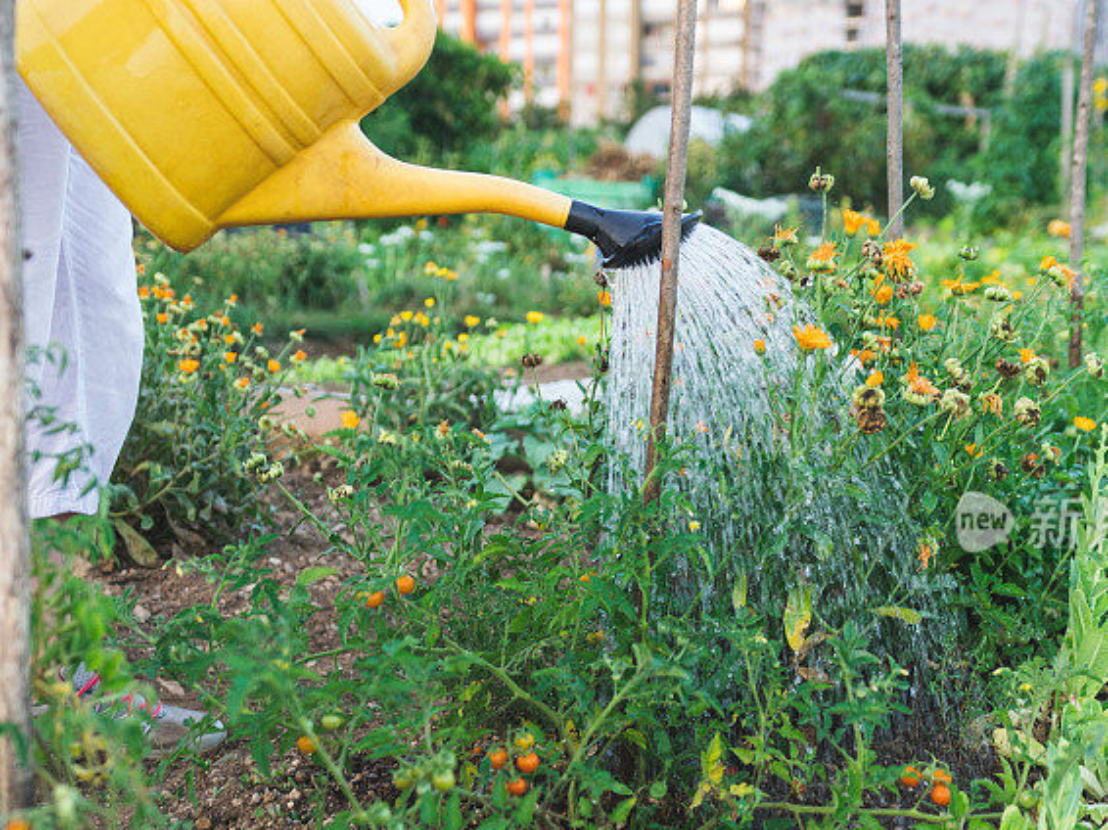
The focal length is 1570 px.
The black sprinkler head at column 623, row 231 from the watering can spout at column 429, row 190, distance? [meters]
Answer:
Roughly 0.18 m.
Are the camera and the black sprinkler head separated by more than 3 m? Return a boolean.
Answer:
False
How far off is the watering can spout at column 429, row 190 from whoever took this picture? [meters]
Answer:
Roughly 1.42 m.
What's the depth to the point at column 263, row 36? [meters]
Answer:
Roughly 1.33 m.
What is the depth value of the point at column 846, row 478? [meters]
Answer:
Roughly 1.47 m.
